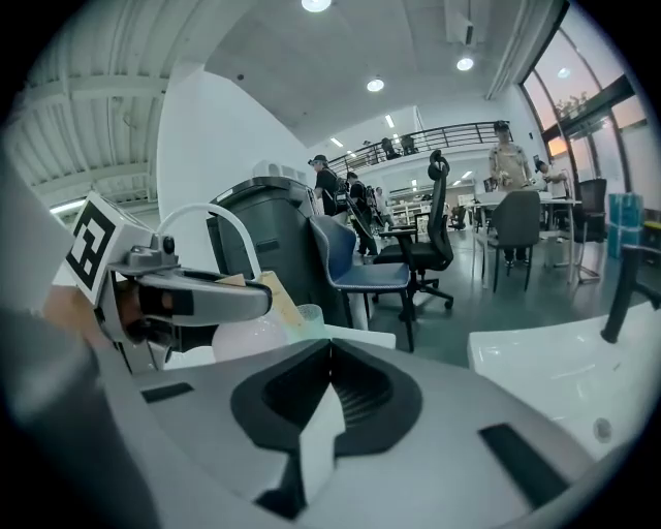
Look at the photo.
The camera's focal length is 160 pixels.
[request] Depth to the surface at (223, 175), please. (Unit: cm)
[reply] 139.0 cm
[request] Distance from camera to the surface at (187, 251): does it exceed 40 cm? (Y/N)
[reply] Y
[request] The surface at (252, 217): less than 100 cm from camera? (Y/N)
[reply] Y
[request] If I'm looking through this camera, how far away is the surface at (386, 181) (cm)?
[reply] 473.7 cm
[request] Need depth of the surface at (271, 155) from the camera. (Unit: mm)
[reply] 2051 mm
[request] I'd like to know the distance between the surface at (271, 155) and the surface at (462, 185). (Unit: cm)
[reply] 523.4 cm
